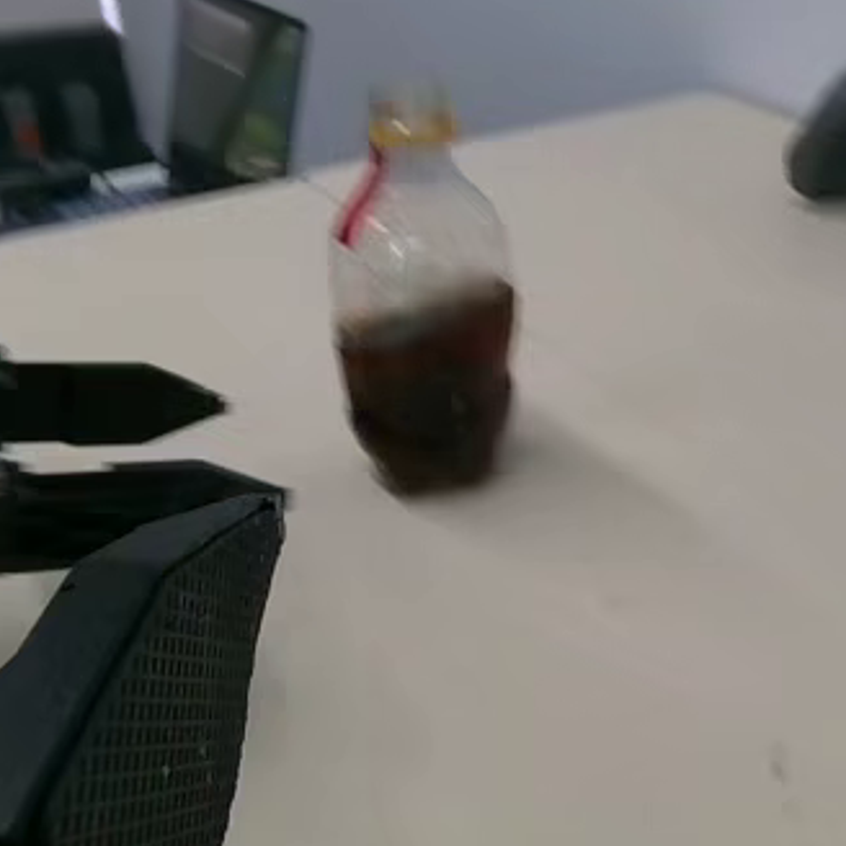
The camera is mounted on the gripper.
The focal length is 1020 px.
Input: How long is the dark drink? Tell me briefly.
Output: around 159mm
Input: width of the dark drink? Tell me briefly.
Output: Looks like 72mm.
